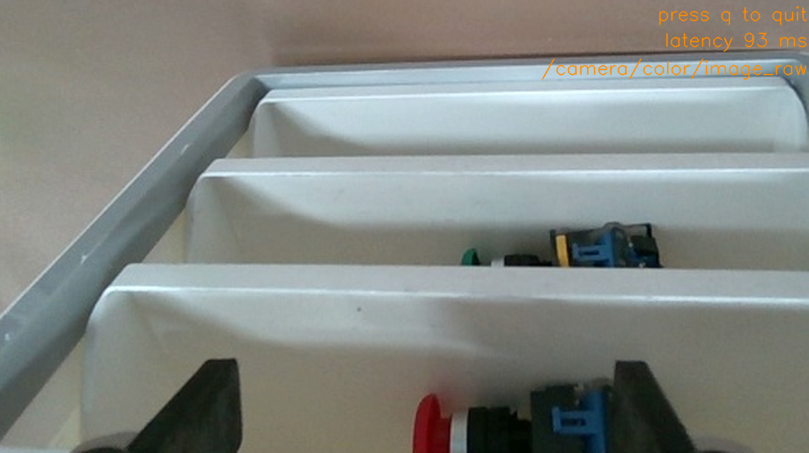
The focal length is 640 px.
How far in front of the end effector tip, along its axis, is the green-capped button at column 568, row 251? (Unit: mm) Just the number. 85
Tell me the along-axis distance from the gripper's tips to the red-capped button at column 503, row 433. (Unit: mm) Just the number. 37
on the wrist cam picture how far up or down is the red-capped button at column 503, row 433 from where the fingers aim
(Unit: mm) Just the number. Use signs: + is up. -30
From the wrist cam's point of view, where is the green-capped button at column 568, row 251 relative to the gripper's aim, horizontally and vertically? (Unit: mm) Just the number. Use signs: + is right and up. [50, 18]
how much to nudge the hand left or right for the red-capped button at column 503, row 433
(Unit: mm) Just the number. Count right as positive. 22
